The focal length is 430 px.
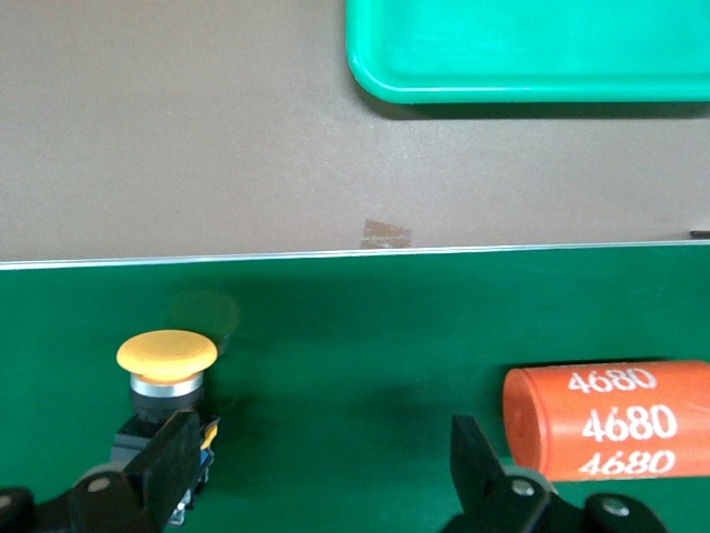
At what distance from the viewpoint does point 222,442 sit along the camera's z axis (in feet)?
0.666

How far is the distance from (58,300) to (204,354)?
0.074 meters

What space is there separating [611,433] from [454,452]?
0.074 m

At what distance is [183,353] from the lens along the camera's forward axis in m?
0.184

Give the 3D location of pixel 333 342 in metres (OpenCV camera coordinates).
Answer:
(-0.011, 0.034, 0.197)

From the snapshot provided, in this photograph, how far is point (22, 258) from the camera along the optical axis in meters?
0.266

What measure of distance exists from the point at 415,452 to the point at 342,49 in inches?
8.79

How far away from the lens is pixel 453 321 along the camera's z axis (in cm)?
19.6

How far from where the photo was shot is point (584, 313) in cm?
19.5

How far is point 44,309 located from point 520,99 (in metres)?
0.258

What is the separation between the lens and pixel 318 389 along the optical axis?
0.656ft

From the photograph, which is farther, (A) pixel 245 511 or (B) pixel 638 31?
(B) pixel 638 31

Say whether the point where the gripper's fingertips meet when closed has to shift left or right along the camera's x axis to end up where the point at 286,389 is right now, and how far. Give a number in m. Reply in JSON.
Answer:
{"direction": "left", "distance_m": 0.022}

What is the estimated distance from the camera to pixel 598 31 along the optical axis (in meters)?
0.245

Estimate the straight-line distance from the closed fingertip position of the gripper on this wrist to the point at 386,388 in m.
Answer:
0.043

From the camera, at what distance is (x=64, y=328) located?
0.644 ft

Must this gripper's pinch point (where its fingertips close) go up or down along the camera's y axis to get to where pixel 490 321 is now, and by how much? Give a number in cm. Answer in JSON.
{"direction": "up", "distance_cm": 3.6}

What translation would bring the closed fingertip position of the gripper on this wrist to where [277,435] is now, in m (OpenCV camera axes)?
(-0.027, 0.019, 0.039)

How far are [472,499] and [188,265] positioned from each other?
0.147m

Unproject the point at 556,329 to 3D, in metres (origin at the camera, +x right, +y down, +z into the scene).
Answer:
(0.091, 0.028, 0.196)

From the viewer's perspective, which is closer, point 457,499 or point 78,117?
point 457,499

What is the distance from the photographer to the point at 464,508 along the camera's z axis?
13.1cm

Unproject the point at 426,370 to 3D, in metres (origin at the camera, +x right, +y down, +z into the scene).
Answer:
(0.032, 0.047, 0.199)

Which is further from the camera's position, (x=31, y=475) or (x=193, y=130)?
(x=193, y=130)

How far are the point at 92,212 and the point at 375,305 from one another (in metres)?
0.191
